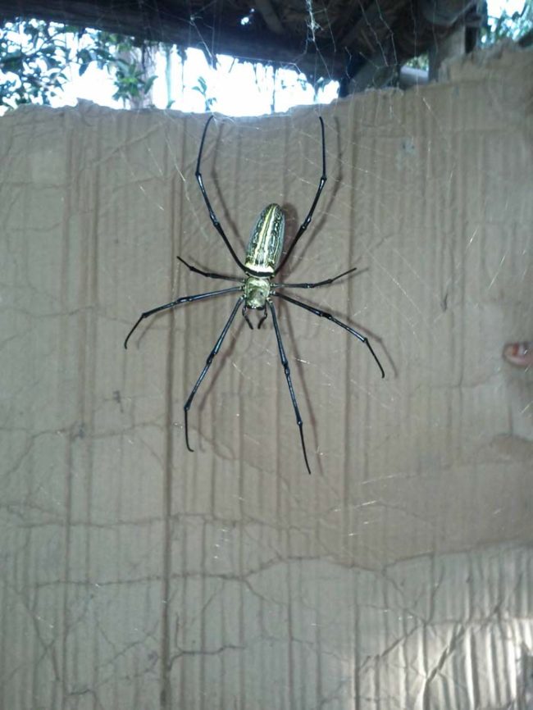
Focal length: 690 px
The depth at the spider near (259, 283) is 29.5 centimetres.
From the viewpoint of this photo, the point at (142, 176) is 29.5 centimetres away.
Measured from the camera, the point at (321, 414) is 29.0 centimetres away.
The 3D distance between the point at (87, 30) and the spider near (259, 283) comes to 19.0 centimetres.
In this image, the depth of the point at (192, 444) is roughly 29.1 centimetres.
